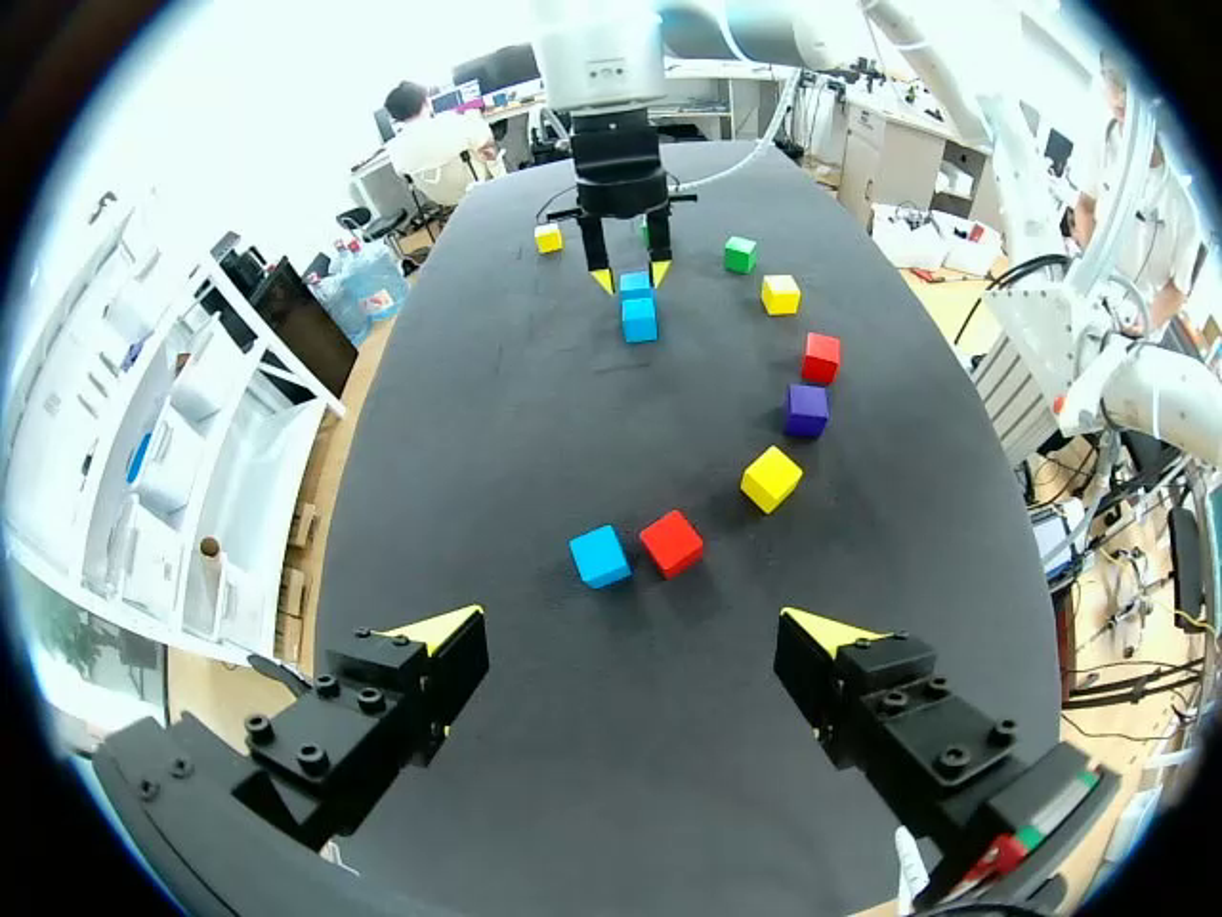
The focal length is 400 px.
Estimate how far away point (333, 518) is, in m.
0.333
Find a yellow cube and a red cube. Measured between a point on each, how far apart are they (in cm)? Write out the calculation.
Yellow cube: at (770, 478), depth: about 26.1 cm
Red cube: at (673, 543), depth: about 25.1 cm
Gap across the image: about 7.9 cm
Depth gap = 26.1 - 25.1 = 1.0 cm
Straight-line distance = sqrt(gap across the image^2 + depth gap^2) = sqrt(7.9^2 + 1.0^2) = 8.0 cm
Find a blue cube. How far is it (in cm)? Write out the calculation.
Location: (600, 558)
Edges: (589, 531), (609, 583)
Size in the image = sqrt((609 - 589)^2 + (583 - 531)^2) = 56 px
Actual size: about 3.6 cm
Depth = focal length * actual size / size in the image = 400 * 3.6 / 56 = 25.7 cm
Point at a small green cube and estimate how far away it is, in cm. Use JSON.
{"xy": [739, 249], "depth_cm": 38.7}
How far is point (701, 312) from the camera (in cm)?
38.6
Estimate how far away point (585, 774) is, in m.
0.209
